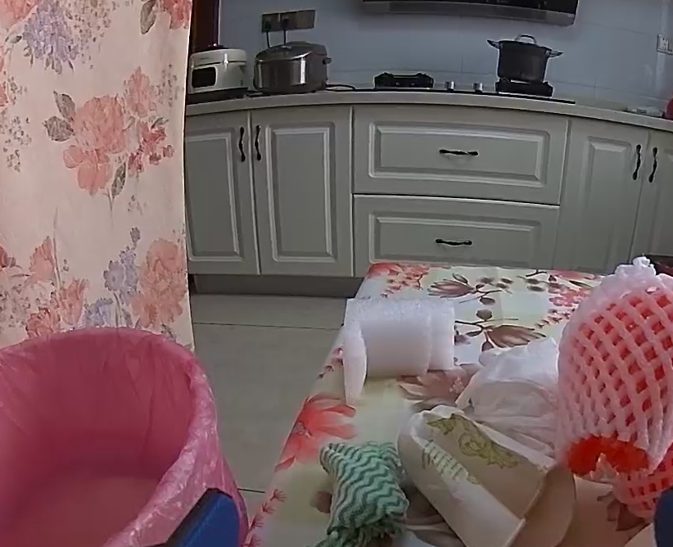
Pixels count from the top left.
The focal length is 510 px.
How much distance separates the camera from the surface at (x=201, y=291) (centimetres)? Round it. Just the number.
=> 213
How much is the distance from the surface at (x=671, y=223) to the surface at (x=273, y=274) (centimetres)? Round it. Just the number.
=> 153
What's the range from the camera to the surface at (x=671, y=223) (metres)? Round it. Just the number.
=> 1.54
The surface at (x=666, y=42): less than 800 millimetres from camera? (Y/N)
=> N
